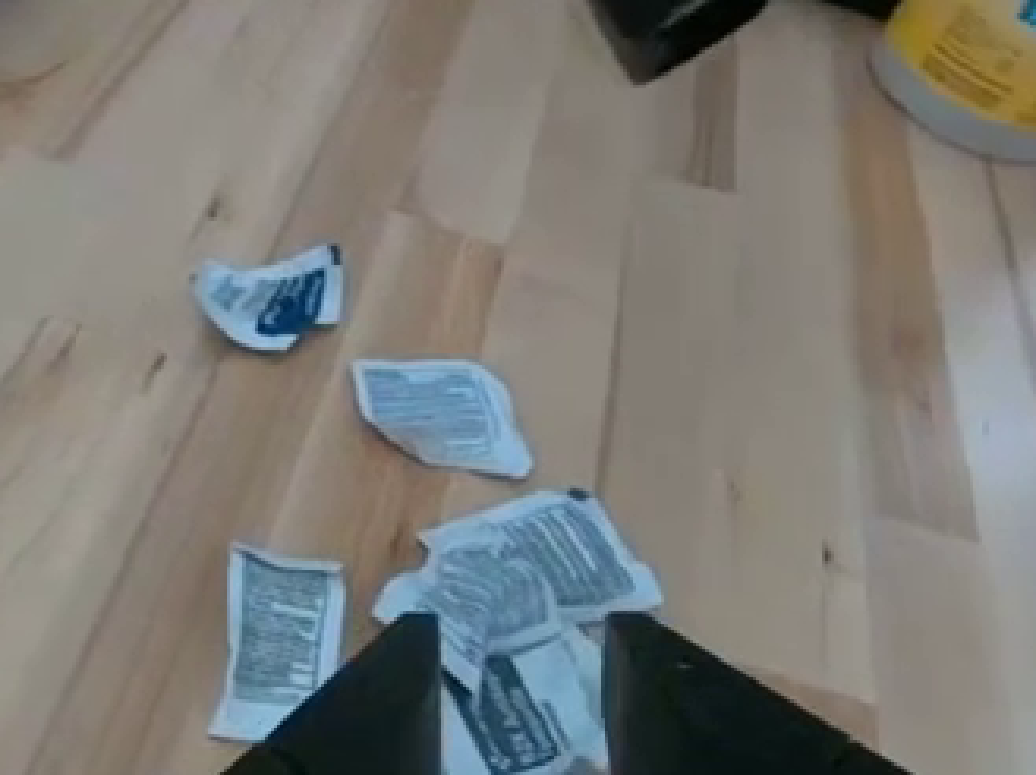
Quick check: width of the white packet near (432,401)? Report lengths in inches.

1.9 inches

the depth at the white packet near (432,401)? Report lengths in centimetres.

31.3 centimetres

